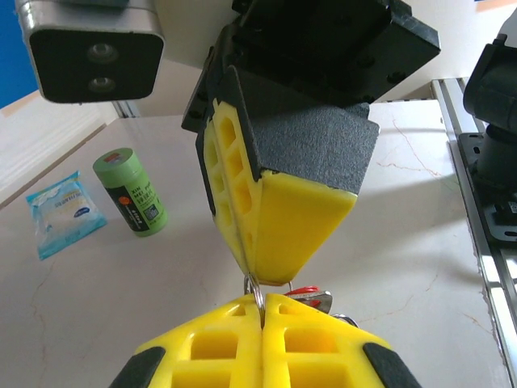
Compared with the jaws, the green cylinder is off to the left.
The green cylinder lies ahead of the gripper tips, along the gripper axis, by 0.263 metres.
